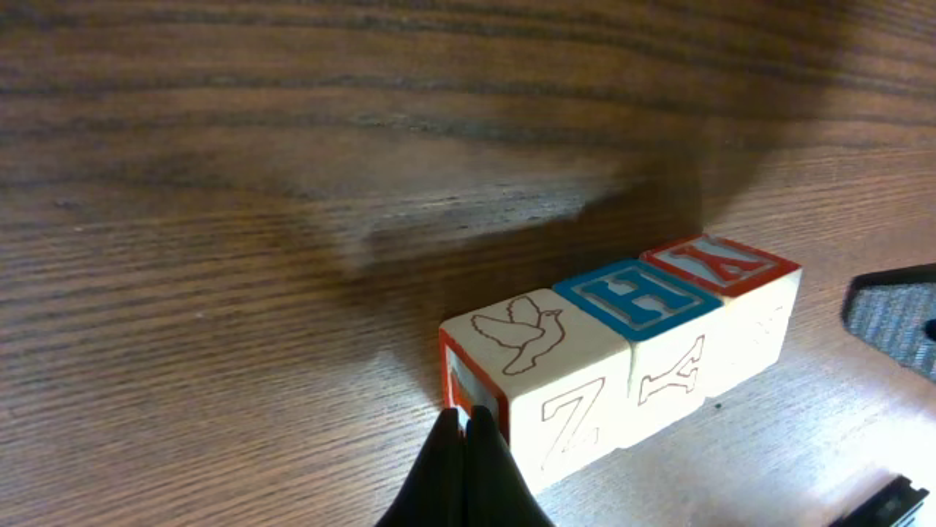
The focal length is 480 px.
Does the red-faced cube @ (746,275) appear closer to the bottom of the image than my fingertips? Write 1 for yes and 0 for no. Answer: 0.
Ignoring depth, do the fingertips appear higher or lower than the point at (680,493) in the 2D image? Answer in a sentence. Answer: The fingertips are higher in the 2D image.
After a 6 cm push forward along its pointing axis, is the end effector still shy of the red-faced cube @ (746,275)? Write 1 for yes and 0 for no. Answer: 0
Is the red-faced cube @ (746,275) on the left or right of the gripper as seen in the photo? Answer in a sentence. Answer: It's right for the red-faced cube @ (746,275).
